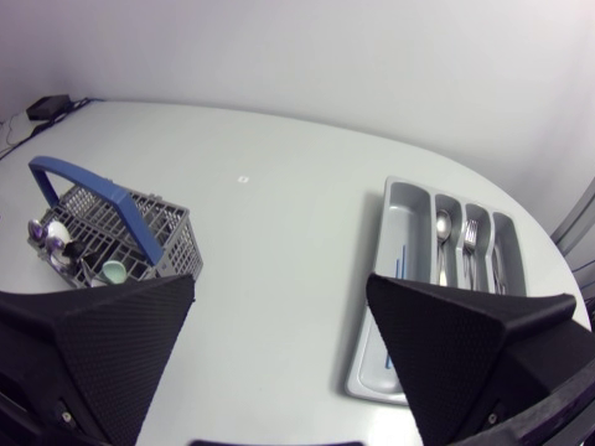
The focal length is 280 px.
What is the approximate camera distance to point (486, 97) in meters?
0.52

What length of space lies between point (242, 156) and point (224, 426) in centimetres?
50.3

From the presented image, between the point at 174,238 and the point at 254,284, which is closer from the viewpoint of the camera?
the point at 174,238

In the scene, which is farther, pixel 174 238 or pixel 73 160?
pixel 73 160

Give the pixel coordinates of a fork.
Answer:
[471,236]

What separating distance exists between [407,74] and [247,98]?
419 mm

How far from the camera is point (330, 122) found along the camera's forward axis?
69.9 cm

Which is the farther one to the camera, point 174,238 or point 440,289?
point 174,238

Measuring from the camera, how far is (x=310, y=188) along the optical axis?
20.82 inches

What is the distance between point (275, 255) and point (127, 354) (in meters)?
0.37

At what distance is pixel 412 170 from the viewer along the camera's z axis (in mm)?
592

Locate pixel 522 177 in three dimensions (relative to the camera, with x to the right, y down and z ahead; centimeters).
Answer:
(67.3, -12.3, 63.4)

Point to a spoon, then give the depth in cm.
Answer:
[444, 229], 45.8 cm

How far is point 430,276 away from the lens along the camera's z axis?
35.8 cm

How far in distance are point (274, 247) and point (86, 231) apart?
0.28m

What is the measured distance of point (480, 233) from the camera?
0.45 meters

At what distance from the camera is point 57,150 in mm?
588

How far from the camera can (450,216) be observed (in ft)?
1.54

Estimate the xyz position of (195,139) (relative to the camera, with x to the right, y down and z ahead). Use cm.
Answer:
(-24.4, -19.9, 62.1)
